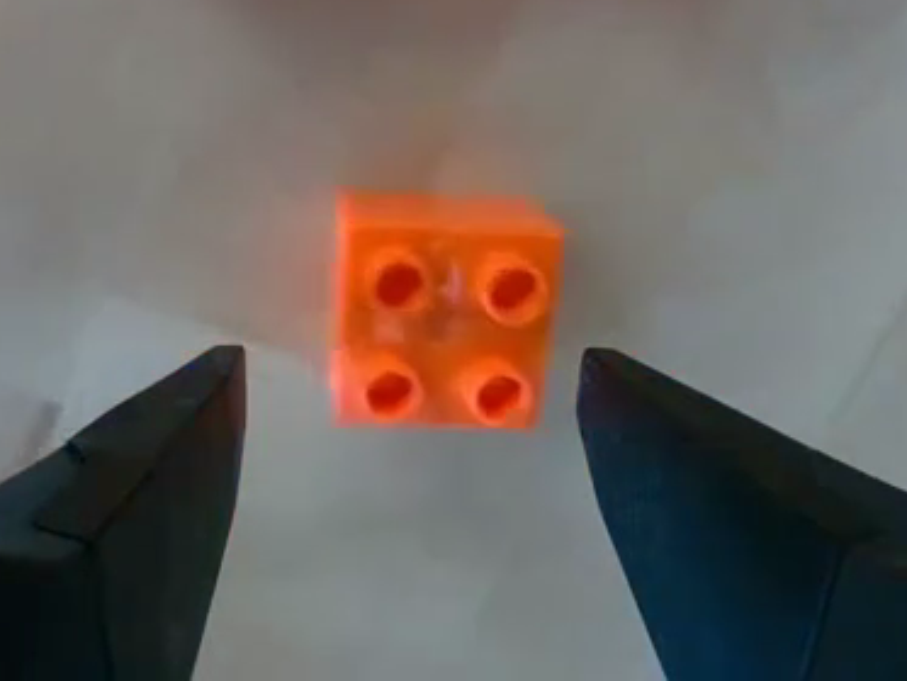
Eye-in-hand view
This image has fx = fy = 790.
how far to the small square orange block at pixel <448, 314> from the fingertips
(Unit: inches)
0.6 in

